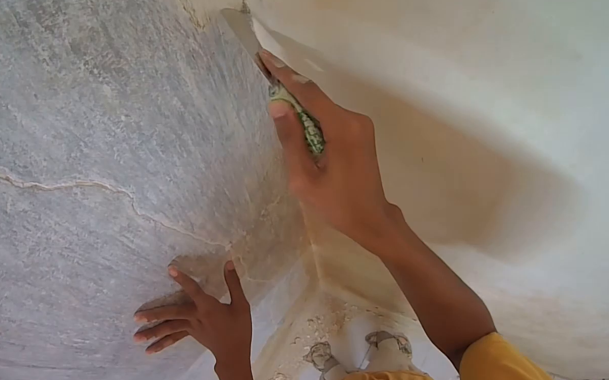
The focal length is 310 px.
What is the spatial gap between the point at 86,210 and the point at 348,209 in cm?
19.5

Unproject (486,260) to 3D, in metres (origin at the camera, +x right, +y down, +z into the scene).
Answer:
(0.306, 0.118, 0.450)

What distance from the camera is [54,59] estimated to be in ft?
0.39

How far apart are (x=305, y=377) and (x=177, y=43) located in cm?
155.1

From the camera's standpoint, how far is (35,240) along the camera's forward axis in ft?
0.48

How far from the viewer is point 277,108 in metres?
0.24

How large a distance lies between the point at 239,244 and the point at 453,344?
1.080 feet

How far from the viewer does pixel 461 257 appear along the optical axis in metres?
0.48

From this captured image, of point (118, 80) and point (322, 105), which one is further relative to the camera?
point (322, 105)

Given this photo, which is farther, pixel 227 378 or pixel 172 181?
pixel 227 378

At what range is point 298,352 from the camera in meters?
1.40

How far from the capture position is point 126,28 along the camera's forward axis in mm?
155

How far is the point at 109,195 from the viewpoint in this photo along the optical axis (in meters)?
0.20

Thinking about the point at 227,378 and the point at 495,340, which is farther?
the point at 227,378

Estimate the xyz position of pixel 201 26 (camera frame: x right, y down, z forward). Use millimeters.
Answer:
(-79, -129, 213)

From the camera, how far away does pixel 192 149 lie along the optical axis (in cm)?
27.1

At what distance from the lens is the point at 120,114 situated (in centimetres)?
18.3

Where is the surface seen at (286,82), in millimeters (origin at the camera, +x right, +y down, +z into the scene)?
(-13, -82, 231)

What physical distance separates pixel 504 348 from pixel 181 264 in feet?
1.22

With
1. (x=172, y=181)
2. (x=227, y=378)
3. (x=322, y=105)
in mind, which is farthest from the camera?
(x=227, y=378)

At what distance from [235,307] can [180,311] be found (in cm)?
8.0

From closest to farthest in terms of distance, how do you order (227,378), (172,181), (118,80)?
(118,80) → (172,181) → (227,378)

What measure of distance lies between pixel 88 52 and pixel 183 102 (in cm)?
10.1
